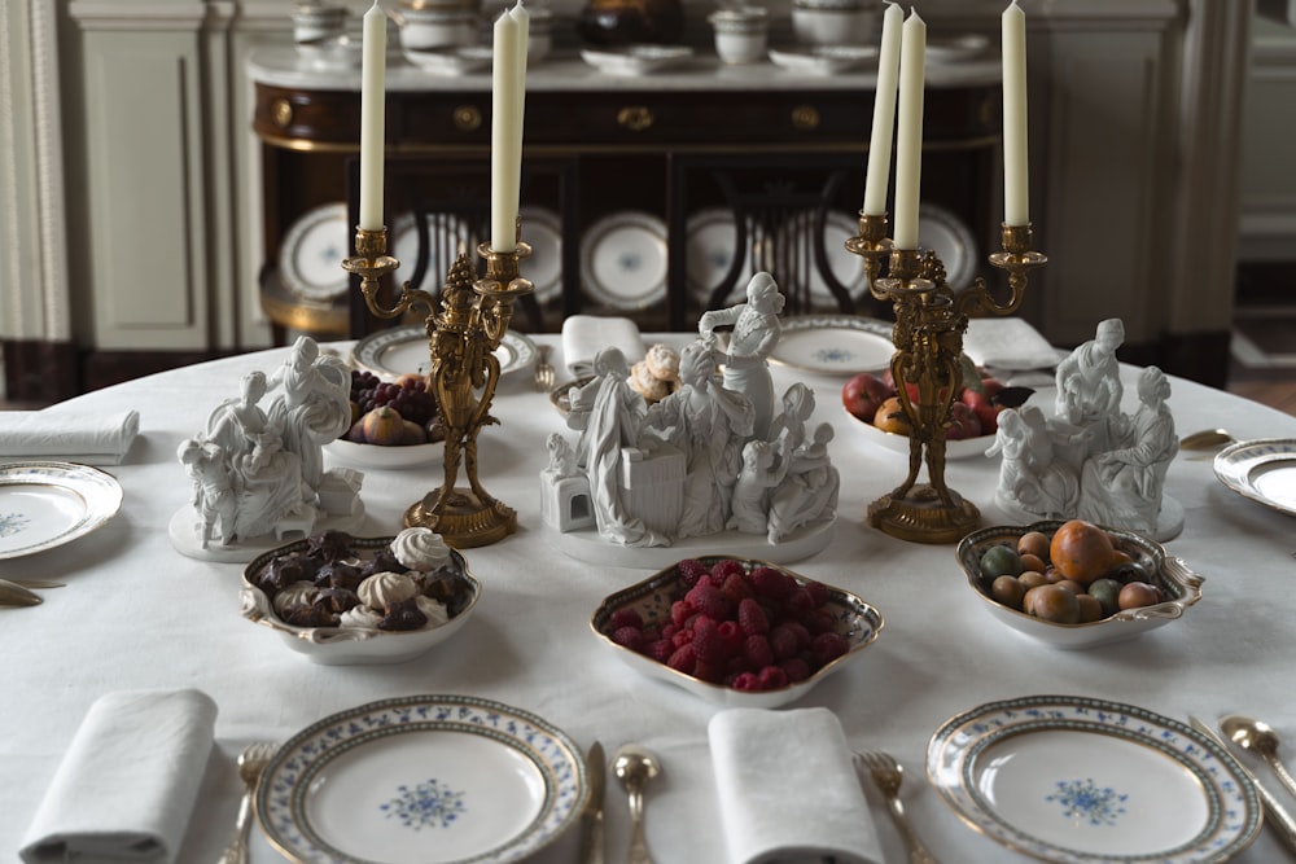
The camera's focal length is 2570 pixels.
Input: What's the depth of the white taper candle near column 910, row 130 in this frame?
Output: 2.46 m
Input: Is the point at column 370, row 407 less than 6.8 m away from where the picture was taken?
Output: yep
Input: How far from the camera would you say the bowl of red raspberry near column 735, row 628 is?
Output: 2.19 m
